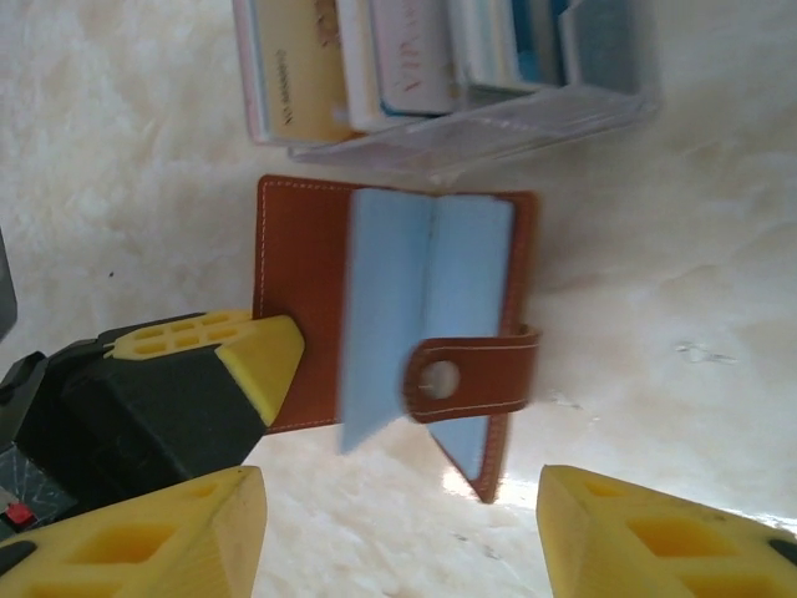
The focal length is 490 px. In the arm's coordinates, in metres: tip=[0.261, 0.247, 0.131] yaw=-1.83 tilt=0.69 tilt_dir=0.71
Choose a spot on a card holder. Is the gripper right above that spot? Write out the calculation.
Card holder: at (305, 217)
Where the gripper would land: (574, 372)
Gap right in the picture ≈ -0.085 m
Gap up in the picture ≈ 0.061 m
Picture right, in the arm's axes = (cos(yaw), sin(yaw)) = (cos(-1.83), sin(-1.83)) = (-0.256, -0.967)
Picture up, in the arm's axes = (-sin(yaw), cos(yaw)) = (0.967, -0.256)
Move = gap right * picture right + gap up * picture up = -0.085 * (-0.256, -0.967) + 0.061 * (0.967, -0.256) = (0.081, 0.067) m
Target = tip + move = (0.261, 0.247) + (0.081, 0.067) = (0.342, 0.314) m
Distance to move = sqrt(0.081^2 + 0.067^2) = 0.105 m
Lined up (within 0.02 m)? 0.105 >= 0.02, so no
